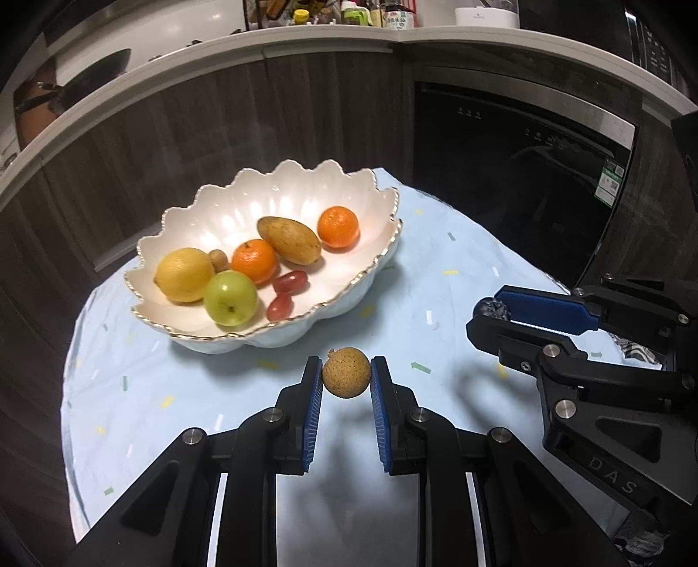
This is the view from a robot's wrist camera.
Query: How far off is the point at (305, 83) from whoever took this picture? Roughly is fine.
Result: About 479 mm.
Query: Which is the more faraway one, the point at (449, 137) or the point at (180, 147)?
Result: The point at (449, 137).
Query: What's the distance to the point at (269, 130) from the camera position? Roughly is fine.
Result: About 525 mm.
Query: Please estimate how far the point at (497, 181) lies from the point at (501, 436). Roughly is fine.
Result: About 637 mm.
Query: Please give distance of the point at (180, 147) from the point at (269, 130). Roughly is fine.
Result: About 212 mm.
Query: Find the difference in distance from the camera, the point at (194, 106) versus the point at (501, 436). Roughly is fine.
Result: About 333 mm.
Query: Looking at this photo, what's the depth of the point at (497, 181)? Roughly is fine.
Result: About 518 mm.
Query: Not the pixel distance, the real one: how far is the point at (305, 83) from the point at (194, 106)? Roughly is fine.
Result: About 262 mm.
